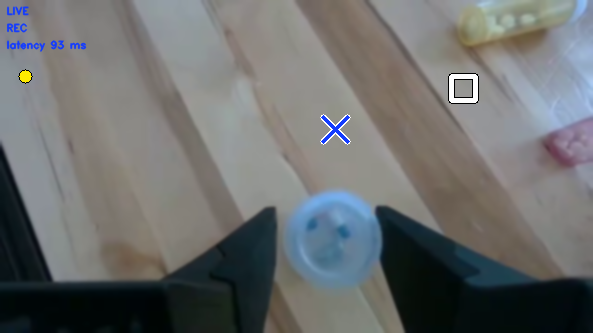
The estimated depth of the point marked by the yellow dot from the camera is 0.167 m.
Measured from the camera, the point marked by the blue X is 0.169 m away.
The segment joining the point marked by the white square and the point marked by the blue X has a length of 0.082 m.
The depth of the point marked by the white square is 0.178 m.
